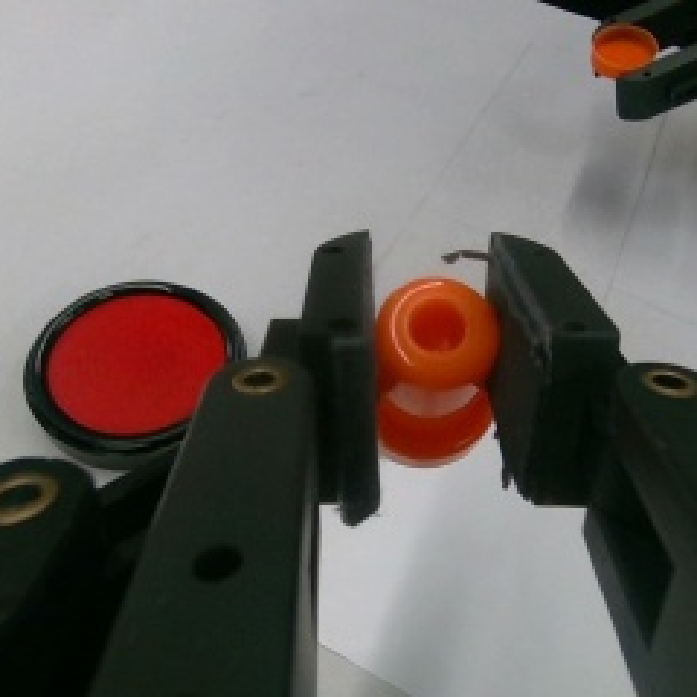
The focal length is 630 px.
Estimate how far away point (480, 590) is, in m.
0.187
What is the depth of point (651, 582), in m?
0.073
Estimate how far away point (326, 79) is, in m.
0.343
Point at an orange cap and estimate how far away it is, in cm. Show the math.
Pixel: (622, 42)
Opposite edges: (593, 50), (657, 50)
Span in the image = 657 - 593 = 64 px
True span ≈ 2.6 cm
Distance from the camera = focal length × true span / span in the image = 630 × 2.6 / 64 = 25.6 cm
